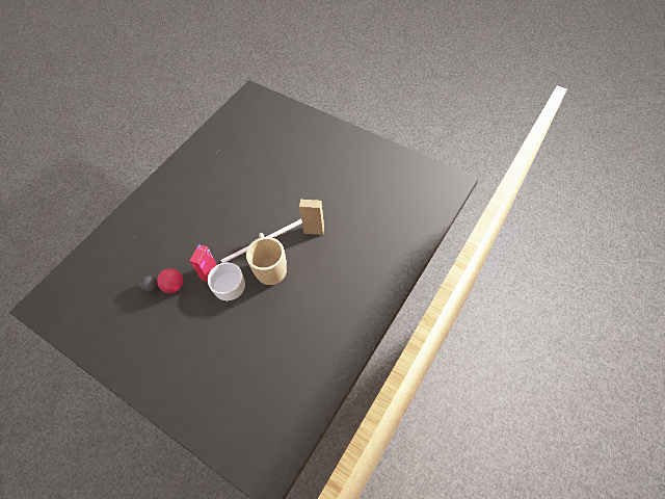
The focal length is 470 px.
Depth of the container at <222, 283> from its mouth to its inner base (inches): 1.6 inches
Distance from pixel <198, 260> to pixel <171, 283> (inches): 3.5 inches
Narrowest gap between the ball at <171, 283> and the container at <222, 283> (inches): 2.5 inches
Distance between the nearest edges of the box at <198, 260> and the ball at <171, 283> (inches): 1.4 inches
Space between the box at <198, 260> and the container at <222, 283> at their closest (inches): 0.4 inches
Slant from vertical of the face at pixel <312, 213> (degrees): 0°
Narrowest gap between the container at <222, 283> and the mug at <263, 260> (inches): 0.9 inches
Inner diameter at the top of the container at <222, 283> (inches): 2.9 inches
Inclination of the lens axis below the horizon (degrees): 59°
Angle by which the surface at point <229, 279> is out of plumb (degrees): 90°
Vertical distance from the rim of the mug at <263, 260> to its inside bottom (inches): 3.3 inches
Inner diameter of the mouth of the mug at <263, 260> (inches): 2.9 inches
